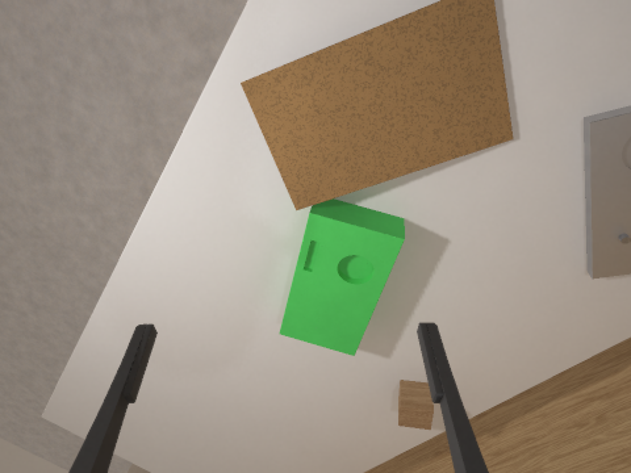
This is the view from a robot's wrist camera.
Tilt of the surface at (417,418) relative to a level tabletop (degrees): 0
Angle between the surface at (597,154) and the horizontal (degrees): 2
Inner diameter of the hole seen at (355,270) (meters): 0.040
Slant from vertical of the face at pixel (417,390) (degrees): 0
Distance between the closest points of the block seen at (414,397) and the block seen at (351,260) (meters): 0.107
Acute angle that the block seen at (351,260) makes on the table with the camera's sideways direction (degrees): 77
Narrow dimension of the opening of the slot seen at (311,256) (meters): 0.010
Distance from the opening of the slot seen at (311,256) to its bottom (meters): 0.006
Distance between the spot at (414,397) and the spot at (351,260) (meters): 0.247
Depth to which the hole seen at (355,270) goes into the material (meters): 0.010
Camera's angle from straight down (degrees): 35
